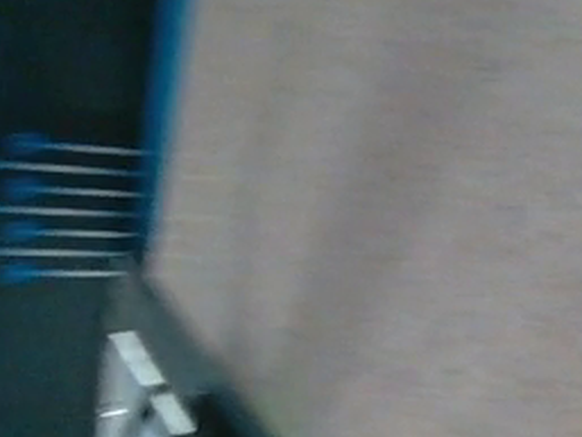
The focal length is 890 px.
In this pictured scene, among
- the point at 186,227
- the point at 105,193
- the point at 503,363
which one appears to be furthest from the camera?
the point at 105,193

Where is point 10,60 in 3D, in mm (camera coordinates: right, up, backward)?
(-208, 116, -708)

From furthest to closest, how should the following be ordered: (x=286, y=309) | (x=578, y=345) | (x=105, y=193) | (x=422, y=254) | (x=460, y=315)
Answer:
(x=105, y=193)
(x=286, y=309)
(x=422, y=254)
(x=460, y=315)
(x=578, y=345)

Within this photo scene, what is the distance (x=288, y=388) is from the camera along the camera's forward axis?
51.1 cm

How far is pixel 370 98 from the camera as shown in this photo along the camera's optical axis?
17.58 inches

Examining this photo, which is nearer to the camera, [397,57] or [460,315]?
[460,315]

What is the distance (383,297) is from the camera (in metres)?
0.425

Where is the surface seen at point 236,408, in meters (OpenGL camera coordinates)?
(-0.035, -0.123, -0.569)

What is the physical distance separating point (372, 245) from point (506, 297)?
103 mm

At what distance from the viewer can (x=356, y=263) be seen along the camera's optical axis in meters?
0.450

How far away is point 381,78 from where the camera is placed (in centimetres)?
43.7

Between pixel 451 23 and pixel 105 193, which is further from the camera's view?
pixel 105 193

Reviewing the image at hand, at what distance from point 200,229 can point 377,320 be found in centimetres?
23.6

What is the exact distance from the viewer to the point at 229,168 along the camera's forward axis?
596 millimetres

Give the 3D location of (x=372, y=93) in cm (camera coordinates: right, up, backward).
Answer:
(4.1, 6.0, -44.4)

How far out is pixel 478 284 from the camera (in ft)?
1.188

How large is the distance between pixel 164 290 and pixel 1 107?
185 millimetres

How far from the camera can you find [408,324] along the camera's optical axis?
40.6cm

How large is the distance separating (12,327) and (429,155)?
497 millimetres

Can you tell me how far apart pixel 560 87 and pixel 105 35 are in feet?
1.572

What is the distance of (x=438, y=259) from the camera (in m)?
0.389

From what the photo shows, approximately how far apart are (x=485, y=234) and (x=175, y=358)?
0.359m

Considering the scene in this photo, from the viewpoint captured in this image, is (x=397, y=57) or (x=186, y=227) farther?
(x=186, y=227)
